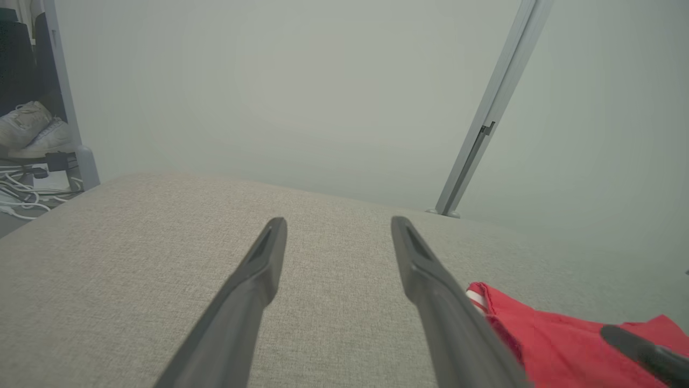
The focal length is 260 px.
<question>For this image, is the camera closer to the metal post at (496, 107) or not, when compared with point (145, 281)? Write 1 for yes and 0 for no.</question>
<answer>0</answer>
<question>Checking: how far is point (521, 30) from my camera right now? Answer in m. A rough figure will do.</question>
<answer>about 0.56 m</answer>
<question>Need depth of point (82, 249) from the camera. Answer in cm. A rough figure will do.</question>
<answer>about 23 cm</answer>
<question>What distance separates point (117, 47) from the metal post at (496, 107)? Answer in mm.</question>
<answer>about 896 mm</answer>
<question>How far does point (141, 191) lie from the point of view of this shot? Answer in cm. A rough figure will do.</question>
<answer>about 34 cm</answer>
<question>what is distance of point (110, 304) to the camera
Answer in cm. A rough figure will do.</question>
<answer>about 19 cm</answer>
